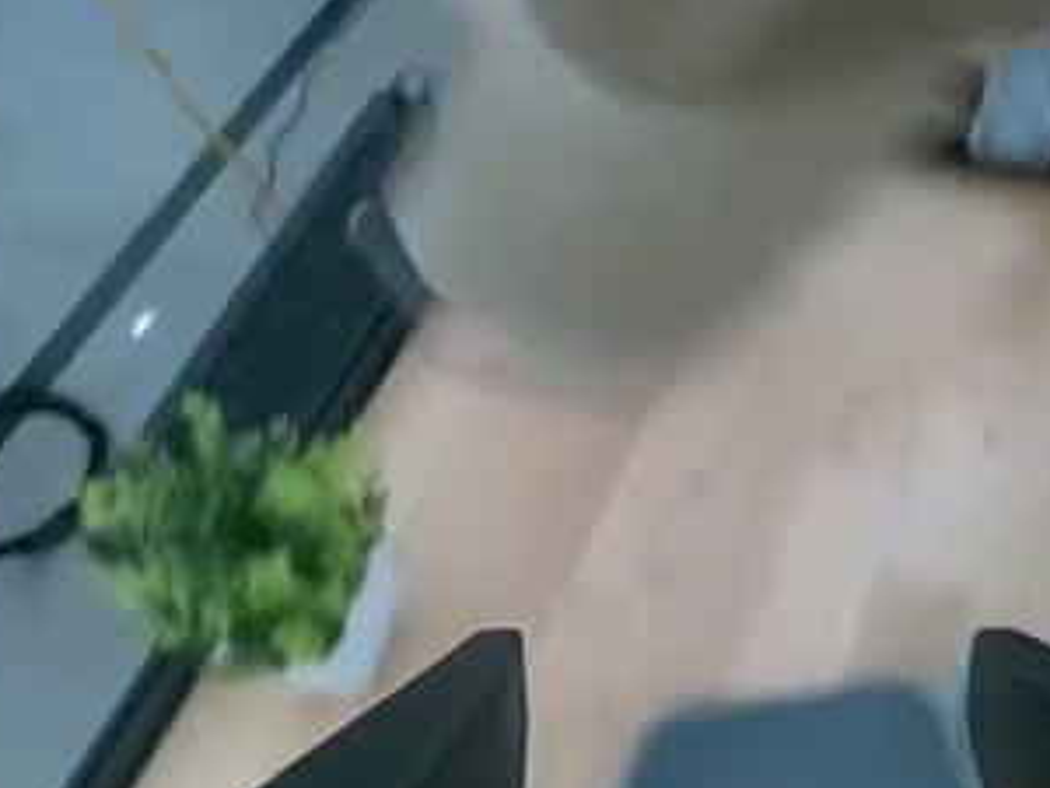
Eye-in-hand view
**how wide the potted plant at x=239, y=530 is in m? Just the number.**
0.115

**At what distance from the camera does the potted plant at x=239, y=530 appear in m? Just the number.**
0.448

